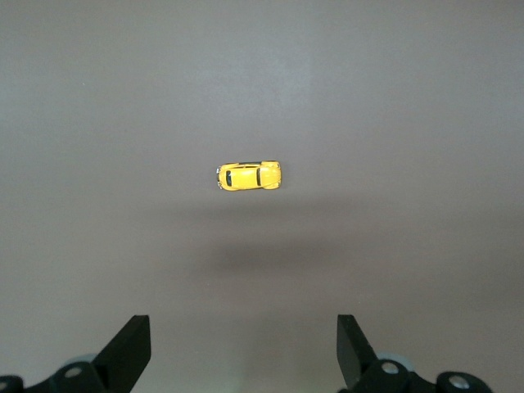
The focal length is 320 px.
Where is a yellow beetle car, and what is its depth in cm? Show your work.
Position in the image: (235, 176)
Edges: (217, 177), (280, 174)
Apparent span = √((280 − 217)² + (177 − 174)²) = 63 px
Physical span ≈ 10.7 cm
Distance = focal length × physical span ÷ apparent span = 320 × 10.7 ÷ 63 = 54.3 cm
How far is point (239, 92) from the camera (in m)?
0.53
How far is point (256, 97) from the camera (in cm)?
52.9
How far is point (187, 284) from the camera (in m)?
0.60
